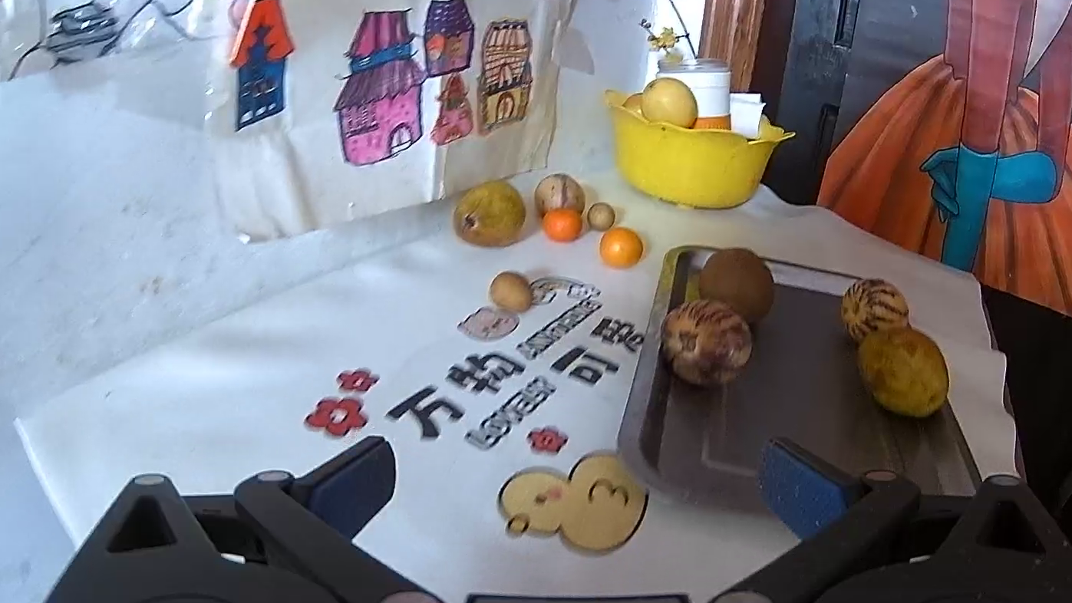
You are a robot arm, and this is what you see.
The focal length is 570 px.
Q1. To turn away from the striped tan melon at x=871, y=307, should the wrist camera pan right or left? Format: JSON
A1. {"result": "left"}

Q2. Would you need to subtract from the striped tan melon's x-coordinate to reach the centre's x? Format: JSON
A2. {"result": "yes"}

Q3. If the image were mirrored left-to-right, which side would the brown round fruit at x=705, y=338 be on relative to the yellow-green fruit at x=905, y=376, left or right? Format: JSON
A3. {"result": "right"}

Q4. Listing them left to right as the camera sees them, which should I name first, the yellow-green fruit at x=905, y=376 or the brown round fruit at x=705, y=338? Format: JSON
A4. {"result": "the brown round fruit"}

